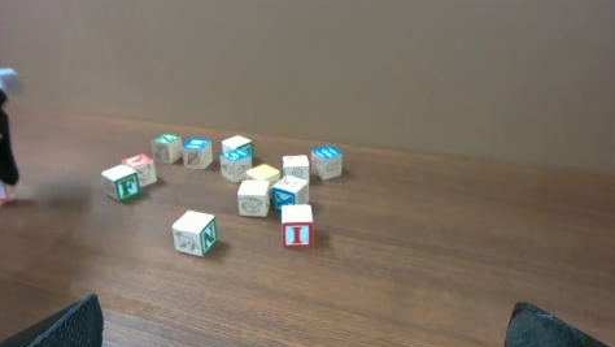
- Which side of the image would the red-faced cube at (143, 164) move toward on its way to the pale apple-marked cube at (254, 190), the left or the right?
= right
- Is the green-edged neighbour cube at (122, 187) to the left or right of the pale apple-marked cube at (254, 190) in the image?
= left
- Is the green-edged neighbour cube at (122, 187) too wide to fit in a gripper that opens to 9 cm? (yes/no)
= No
